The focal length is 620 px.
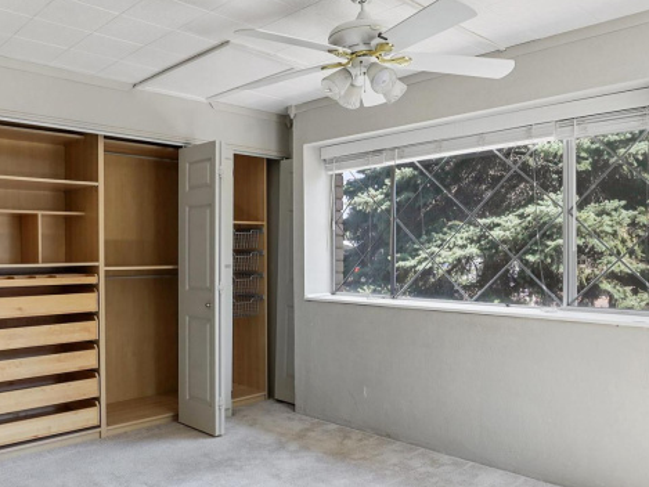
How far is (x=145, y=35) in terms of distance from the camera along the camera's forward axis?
3279 millimetres

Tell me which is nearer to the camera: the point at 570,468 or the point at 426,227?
the point at 570,468

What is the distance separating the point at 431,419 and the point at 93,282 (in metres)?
2.40

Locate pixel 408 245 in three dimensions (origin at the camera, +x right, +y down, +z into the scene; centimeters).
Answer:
(59, 2, 446)

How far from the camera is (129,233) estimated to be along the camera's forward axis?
4775 millimetres

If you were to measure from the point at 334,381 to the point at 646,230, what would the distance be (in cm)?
228

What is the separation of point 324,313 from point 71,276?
1833 mm

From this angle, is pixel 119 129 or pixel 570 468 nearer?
pixel 570 468

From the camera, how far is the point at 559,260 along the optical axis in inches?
146

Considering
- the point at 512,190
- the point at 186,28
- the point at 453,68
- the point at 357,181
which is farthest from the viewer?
the point at 357,181

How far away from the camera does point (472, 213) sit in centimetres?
408

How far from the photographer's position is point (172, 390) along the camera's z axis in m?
5.04

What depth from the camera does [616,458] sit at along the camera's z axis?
10.6 ft

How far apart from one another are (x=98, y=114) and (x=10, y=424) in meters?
2.06

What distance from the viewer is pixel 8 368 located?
368cm

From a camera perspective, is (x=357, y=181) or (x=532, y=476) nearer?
(x=532, y=476)

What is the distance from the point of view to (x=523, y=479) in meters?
3.49

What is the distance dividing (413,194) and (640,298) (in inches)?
62.7

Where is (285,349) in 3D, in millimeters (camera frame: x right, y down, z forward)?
(-333, 888, 5126)

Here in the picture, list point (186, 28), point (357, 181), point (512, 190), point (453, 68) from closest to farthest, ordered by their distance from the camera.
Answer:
1. point (453, 68)
2. point (186, 28)
3. point (512, 190)
4. point (357, 181)

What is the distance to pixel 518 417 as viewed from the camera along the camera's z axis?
358cm

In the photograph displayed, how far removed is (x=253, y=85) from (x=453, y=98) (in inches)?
50.9

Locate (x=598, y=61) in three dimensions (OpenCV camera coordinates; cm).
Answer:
(140, -93, 332)
